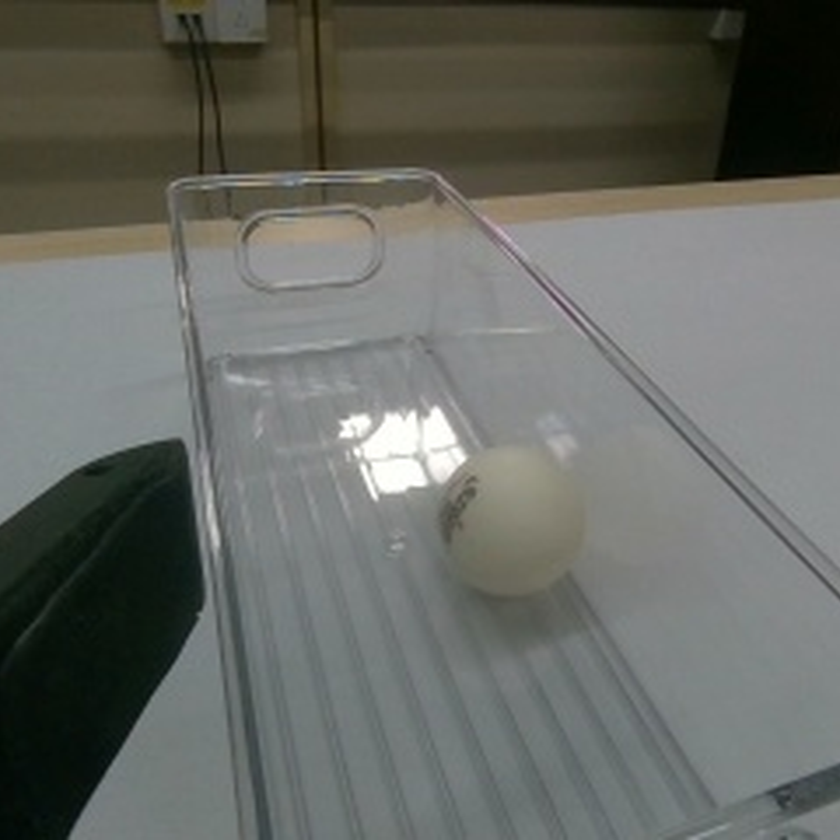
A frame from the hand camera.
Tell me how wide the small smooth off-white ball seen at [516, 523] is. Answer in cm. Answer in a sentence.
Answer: The estimated width of the small smooth off-white ball seen at [516, 523] is 3.8 cm.
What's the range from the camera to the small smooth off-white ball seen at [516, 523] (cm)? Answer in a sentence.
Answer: Measured from the camera, the small smooth off-white ball seen at [516, 523] is 19.3 cm away.
